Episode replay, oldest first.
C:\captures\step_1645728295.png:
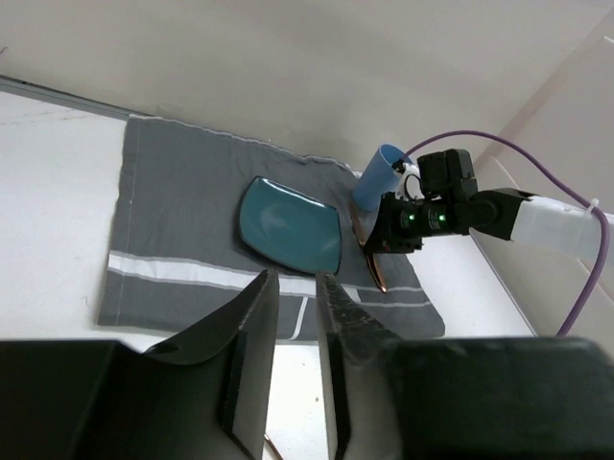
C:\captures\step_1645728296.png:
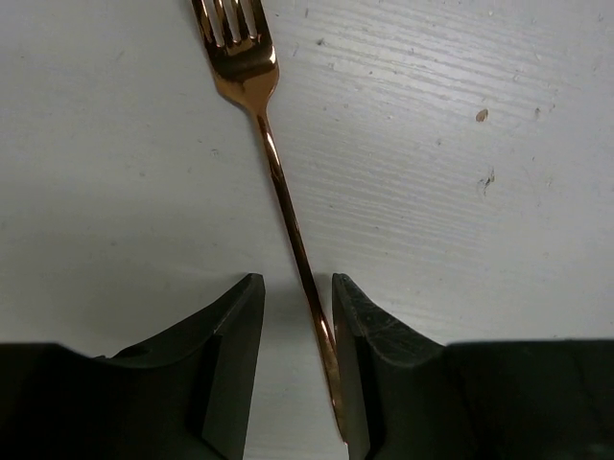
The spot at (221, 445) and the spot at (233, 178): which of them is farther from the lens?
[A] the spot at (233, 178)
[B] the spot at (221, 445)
[A]
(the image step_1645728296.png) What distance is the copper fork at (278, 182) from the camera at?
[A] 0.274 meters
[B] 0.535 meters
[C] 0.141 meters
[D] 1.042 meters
[C]
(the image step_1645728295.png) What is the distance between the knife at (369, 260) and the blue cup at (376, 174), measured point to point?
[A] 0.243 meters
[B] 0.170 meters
[B]
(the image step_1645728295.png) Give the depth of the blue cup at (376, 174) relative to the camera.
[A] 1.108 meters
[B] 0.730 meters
[B]
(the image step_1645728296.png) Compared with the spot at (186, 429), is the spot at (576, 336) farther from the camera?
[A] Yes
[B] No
[A]
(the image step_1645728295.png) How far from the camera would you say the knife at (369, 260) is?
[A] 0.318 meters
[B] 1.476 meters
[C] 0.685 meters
[C]
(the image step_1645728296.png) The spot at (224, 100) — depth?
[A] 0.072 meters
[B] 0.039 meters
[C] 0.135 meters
[C]
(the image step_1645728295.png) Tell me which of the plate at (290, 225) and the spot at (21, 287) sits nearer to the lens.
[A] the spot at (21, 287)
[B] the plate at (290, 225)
[A]
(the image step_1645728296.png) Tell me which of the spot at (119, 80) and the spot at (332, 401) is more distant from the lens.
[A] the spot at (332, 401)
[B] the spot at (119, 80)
[A]
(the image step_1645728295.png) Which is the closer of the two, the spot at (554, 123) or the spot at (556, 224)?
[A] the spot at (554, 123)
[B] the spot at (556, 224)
[B]
